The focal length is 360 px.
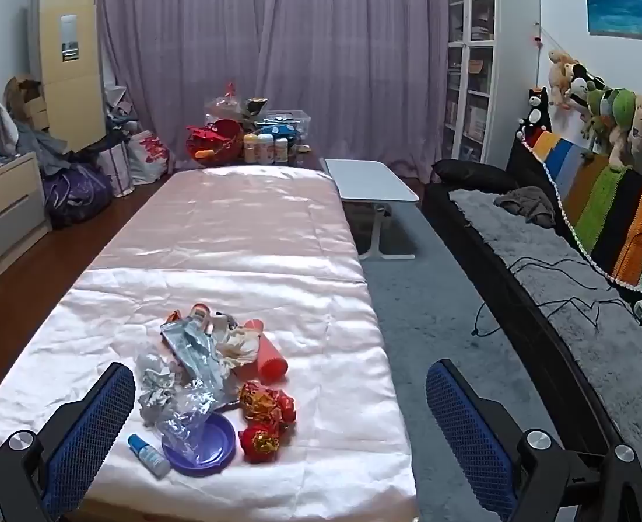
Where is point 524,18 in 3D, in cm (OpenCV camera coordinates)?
(117.7, -132.1, 141.0)

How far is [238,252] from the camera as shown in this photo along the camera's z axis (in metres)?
0.67

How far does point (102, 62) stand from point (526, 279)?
2761 mm

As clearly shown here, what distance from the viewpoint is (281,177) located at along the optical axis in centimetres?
108.3

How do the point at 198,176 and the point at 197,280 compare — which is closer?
the point at 197,280

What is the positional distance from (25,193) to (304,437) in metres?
1.84

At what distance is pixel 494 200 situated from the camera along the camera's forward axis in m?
1.55

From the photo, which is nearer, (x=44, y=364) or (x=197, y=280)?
(x=44, y=364)

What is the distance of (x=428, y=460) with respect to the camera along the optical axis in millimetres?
688

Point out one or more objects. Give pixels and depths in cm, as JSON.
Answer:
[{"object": "pink-sheeted table", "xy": [220, 232], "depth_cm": 74.5}, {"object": "purple lid", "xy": [207, 446], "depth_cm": 31.7}]

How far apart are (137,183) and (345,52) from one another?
1.70m

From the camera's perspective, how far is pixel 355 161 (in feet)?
5.92

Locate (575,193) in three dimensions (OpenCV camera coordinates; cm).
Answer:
(114.1, -29.6, 128.3)

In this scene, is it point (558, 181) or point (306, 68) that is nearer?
point (558, 181)

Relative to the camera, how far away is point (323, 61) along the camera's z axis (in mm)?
2173

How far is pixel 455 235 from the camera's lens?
1.49 m

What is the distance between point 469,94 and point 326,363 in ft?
7.04

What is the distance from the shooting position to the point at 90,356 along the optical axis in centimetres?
40.5
